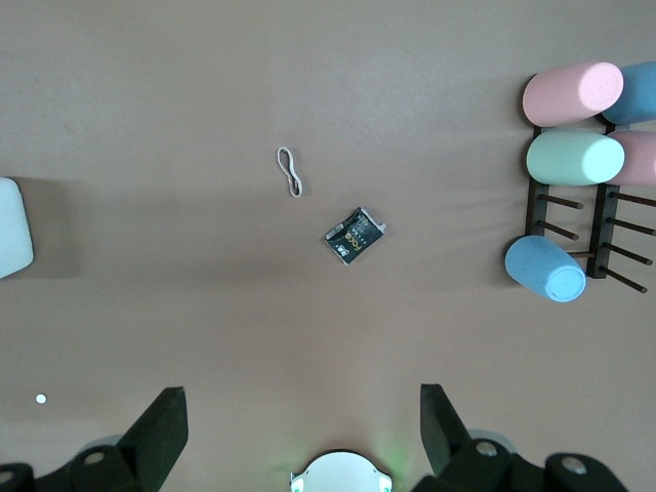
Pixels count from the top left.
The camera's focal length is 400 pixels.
Along the viewing direction, how far away is the spot at (258,55)?
1: 55.3 cm 2: 93.4 cm 3: 157.8 cm
=> 1
Estimate depth: the spot at (542,204).
1: 59.5 cm 2: 233.0 cm 3: 117.8 cm
=> 1
I want to know how far the spot at (7,202) is from the camera.
1: 7.3 cm 2: 56.9 cm 3: 14.5 cm 4: 28.8 cm
=> 2
Where along the depth axis is the spot at (400,69), counting from the camera?
1: 55.7 cm 2: 118.5 cm
=> 1
How distant is the spot at (159,370) from the spot at (7,202)?
1: 66.6 cm 2: 34.8 cm
=> 2
